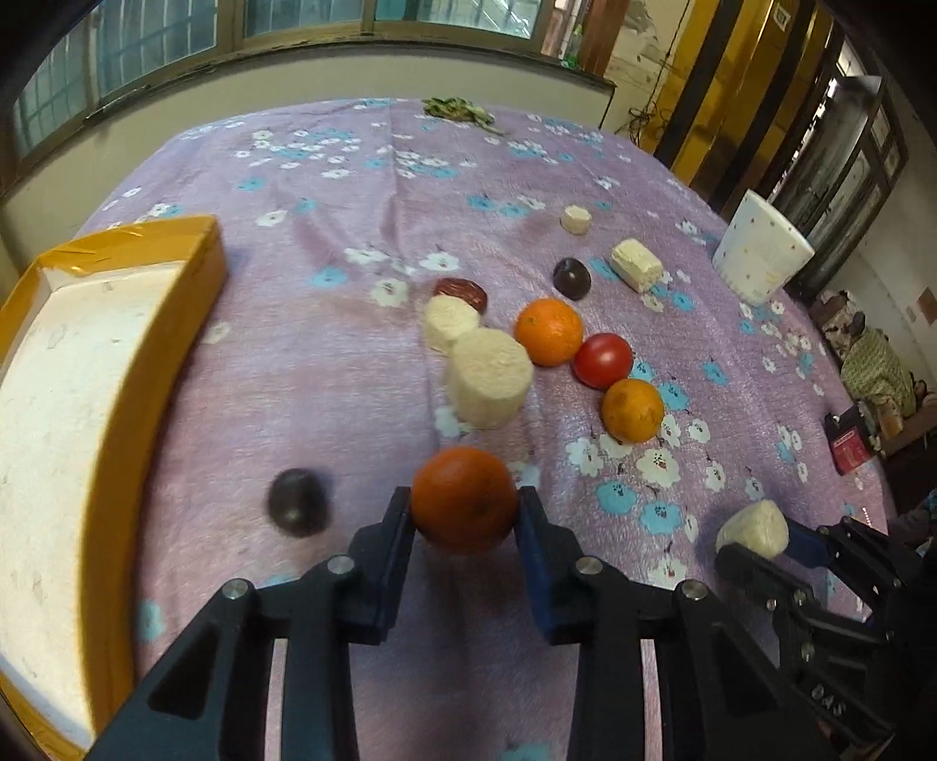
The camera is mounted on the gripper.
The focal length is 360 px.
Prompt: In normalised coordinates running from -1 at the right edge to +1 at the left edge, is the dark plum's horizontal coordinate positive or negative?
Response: positive

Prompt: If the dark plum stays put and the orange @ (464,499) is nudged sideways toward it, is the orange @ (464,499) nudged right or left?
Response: left

